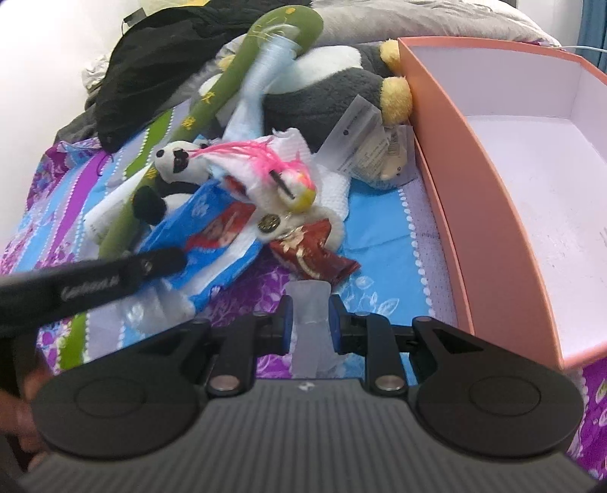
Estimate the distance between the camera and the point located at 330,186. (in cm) 28.5cm
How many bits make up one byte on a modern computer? Eight bits.
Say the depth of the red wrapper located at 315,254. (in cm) 21.2cm
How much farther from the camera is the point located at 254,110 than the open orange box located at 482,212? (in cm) 12.6cm
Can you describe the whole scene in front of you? I'm looking at a cluttered bed with a colourful patterned sheet, where soft toys, plastic packets and wrappers are piled together. A pink bin with a white inside stands on the right, and dark and grey fabric is bunched up at the back. My black gripper is in the foreground, and someone's fingers are visible at the left edge.
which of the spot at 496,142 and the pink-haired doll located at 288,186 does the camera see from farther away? the spot at 496,142
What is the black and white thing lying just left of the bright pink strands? It's a small panda soft toy.
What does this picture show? It shows a black gripper reaching toward a pile of soft toys and packets on a colourful bed, beside a pink bin.
